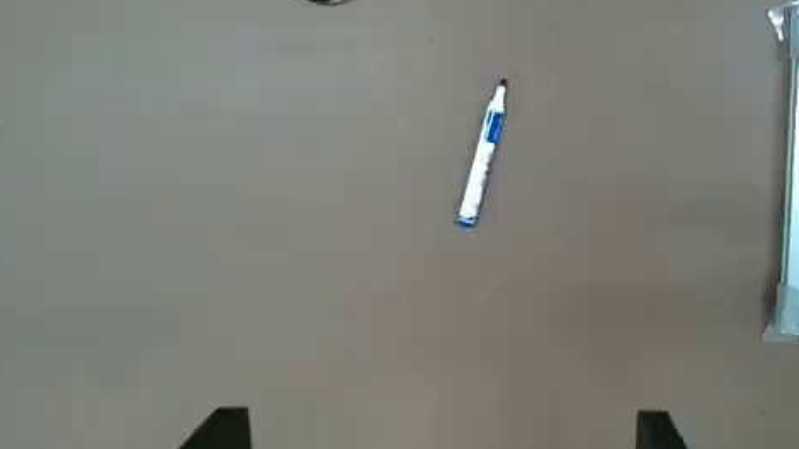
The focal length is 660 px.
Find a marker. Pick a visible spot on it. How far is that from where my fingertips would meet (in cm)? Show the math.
Where the fingertips would meet: pixel (447, 420), depth ≈ 15.6 cm
Marker: pixel (497, 111), depth ≈ 59.0 cm
Forward = object depth − fingertip depth = 59.0 − 15.6 = 43.4 cm
Right of the fingertips ≈ 2.2 cm
Down from the fingertips ≈ -13.6 cm
Straight-line distance = √(forward² + right² + down²) = √(43.4² + 2.2² + (-13.6)²) = 45.5 cm
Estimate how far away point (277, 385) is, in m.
0.636
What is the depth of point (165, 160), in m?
0.617
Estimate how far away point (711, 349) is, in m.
0.615
